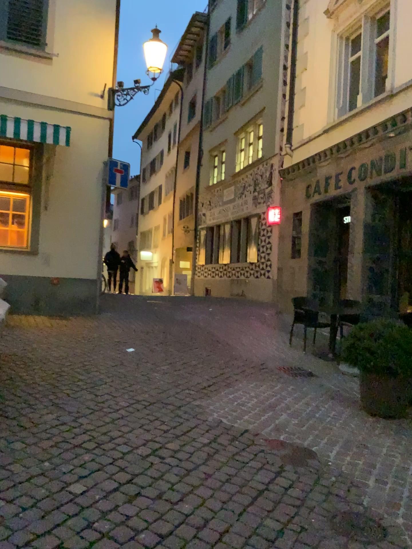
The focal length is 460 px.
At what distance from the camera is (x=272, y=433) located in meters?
3.63

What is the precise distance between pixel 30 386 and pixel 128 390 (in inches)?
34.7

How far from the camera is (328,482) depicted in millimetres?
2916

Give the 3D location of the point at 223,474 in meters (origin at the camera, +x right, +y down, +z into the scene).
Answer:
(0.11, 1.30, 2.88)

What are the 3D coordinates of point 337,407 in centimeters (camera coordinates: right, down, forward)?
(128, 135, 442)

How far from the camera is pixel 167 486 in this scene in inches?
105

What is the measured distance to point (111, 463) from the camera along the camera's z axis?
285 cm

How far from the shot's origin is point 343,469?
10.2 ft

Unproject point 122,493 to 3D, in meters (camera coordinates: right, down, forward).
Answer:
(-0.46, 1.25, 2.54)

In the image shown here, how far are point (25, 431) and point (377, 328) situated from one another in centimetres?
321

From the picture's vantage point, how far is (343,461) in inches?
128

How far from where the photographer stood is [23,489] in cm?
245

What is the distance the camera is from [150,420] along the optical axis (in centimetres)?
362

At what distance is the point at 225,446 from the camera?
10.8ft
